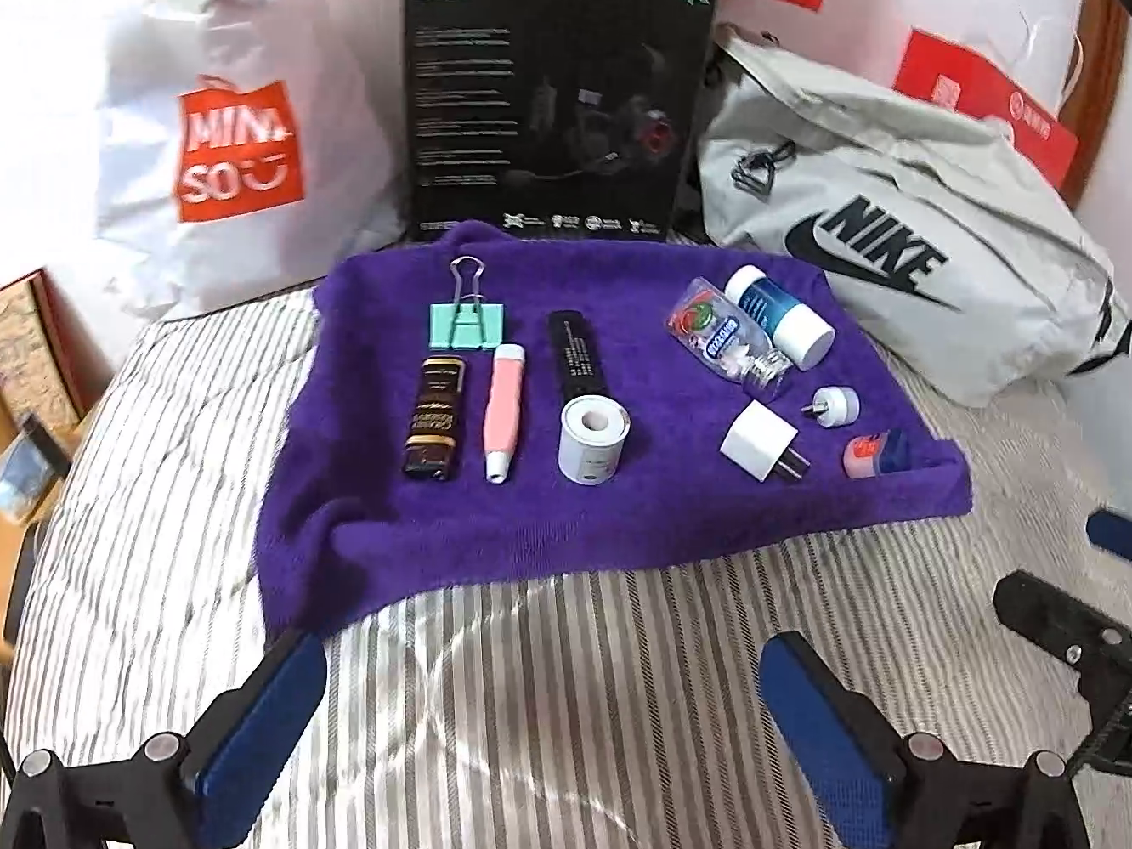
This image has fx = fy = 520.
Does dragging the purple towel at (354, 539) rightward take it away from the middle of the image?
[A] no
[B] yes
A
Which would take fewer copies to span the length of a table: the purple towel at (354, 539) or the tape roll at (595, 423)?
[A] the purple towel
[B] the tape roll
A
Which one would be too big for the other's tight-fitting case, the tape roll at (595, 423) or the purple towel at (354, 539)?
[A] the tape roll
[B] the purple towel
B
